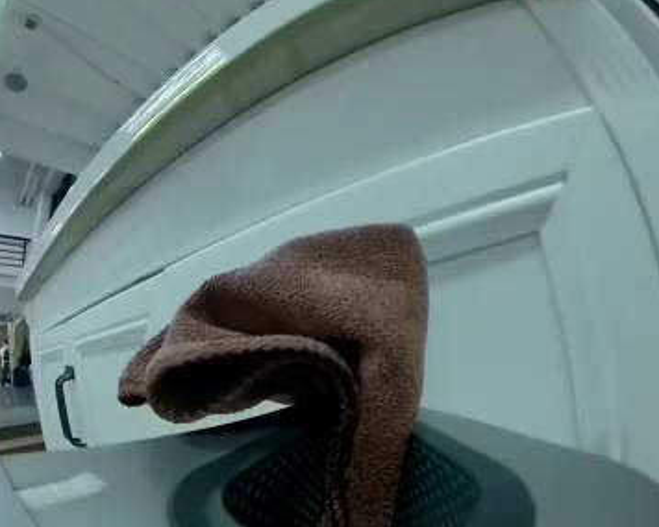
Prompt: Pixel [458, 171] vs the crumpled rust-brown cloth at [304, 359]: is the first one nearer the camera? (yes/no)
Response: no

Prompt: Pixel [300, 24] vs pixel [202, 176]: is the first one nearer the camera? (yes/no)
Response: yes

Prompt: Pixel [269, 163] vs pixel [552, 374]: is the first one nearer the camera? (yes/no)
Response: no

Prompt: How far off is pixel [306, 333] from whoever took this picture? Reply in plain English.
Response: I'd estimate 3.4 in.

